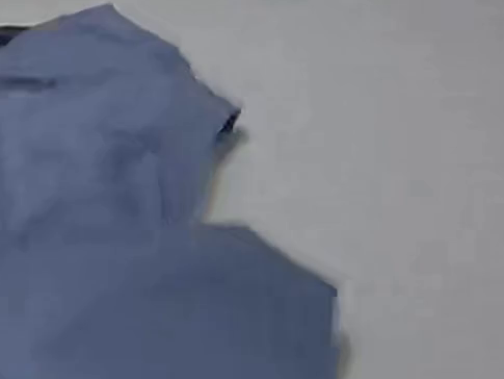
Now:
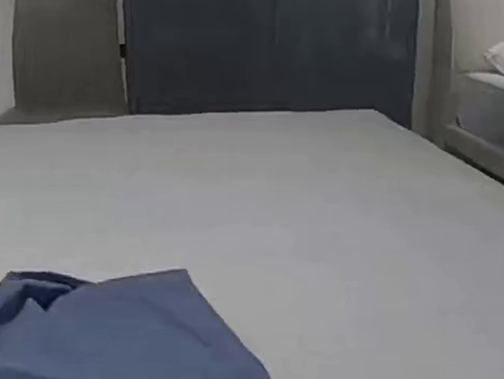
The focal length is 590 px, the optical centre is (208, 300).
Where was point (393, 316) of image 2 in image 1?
[300, 20]
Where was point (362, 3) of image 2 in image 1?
out of view
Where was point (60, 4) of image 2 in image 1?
out of view
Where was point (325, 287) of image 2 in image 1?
[242, 12]
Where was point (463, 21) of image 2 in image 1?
out of view
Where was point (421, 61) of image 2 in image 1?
out of view
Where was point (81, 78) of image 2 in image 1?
out of view
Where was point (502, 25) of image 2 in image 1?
out of view
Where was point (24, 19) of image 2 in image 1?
out of view
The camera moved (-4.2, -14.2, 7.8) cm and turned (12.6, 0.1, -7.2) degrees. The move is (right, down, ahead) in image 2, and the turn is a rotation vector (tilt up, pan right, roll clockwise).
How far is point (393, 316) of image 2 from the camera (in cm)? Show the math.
Match in image 1: (300, 20)
Lens distortion: too large to triangulate
Estimated depth ~ 46.5 cm
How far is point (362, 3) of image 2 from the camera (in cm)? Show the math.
Match in image 1: out of view, so can't triangulate
Estimated depth ~ 259.1 cm
